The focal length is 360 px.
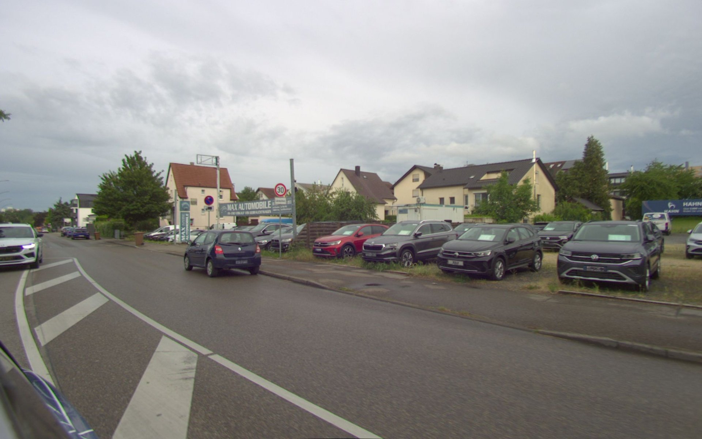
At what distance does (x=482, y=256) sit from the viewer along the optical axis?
983cm

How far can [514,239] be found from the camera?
33.4ft

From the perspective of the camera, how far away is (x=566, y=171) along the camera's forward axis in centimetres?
6074

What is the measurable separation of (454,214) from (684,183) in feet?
139

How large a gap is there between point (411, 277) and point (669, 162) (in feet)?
240

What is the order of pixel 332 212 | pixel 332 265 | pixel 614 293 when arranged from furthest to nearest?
pixel 332 212
pixel 332 265
pixel 614 293

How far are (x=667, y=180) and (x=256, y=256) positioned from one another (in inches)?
2442

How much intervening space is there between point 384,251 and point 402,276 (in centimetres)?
143

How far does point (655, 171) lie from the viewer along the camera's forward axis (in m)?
51.4

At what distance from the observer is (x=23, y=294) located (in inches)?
319

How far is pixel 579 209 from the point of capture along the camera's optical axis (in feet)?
142

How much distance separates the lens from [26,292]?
8.38 meters

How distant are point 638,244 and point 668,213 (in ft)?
104

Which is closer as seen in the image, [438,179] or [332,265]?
[332,265]

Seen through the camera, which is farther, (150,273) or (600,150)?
(600,150)

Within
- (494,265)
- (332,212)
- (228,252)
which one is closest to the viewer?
(494,265)

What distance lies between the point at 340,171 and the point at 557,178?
106ft

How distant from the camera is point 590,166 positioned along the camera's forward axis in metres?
52.2

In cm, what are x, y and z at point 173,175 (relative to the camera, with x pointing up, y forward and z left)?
(619, 5421, 2559)

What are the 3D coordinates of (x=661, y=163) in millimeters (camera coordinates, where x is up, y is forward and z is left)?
(8931, 61020, -52821)

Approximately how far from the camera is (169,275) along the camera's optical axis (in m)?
11.5

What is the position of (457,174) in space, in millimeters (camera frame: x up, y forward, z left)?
(5391, 46622, -14309)

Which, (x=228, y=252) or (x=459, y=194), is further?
(x=459, y=194)
